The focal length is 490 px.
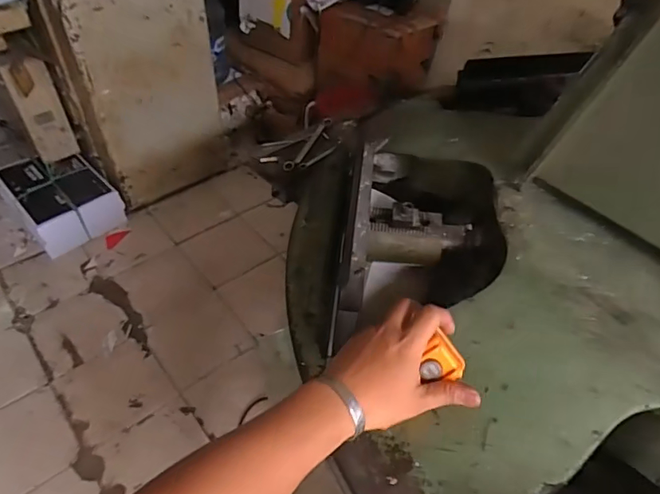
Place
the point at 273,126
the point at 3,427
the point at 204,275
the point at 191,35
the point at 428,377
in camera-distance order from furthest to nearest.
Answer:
the point at 273,126, the point at 204,275, the point at 191,35, the point at 3,427, the point at 428,377

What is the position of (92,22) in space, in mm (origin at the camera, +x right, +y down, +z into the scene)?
(-652, -617, 1360)

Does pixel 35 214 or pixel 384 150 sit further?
pixel 35 214

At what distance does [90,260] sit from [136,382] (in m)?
0.498

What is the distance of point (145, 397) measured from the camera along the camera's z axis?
1.450 metres

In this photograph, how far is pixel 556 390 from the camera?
0.522m

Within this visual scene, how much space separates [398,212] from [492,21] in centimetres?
134.2

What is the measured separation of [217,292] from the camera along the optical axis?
1680 millimetres

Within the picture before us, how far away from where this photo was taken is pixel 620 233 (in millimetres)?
648

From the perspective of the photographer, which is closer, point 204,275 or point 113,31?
point 113,31

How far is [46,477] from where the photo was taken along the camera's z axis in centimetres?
129.5

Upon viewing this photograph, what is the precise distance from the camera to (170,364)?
1.523 meters

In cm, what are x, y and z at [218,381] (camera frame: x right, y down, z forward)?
(-34.1, 41.0, 150.8)

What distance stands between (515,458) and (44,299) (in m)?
1.585

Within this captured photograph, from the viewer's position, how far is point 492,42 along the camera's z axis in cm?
176.1

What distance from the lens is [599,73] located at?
668mm

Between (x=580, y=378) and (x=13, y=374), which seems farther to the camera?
(x=13, y=374)

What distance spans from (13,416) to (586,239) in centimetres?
150.1

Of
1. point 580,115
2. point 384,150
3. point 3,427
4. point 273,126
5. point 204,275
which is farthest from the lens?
point 273,126

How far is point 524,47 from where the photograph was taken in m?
1.697

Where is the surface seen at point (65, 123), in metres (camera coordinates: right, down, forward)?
(-0.889, -0.417, 1.664)

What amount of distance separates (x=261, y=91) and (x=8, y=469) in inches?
62.23

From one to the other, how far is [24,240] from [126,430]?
812 mm
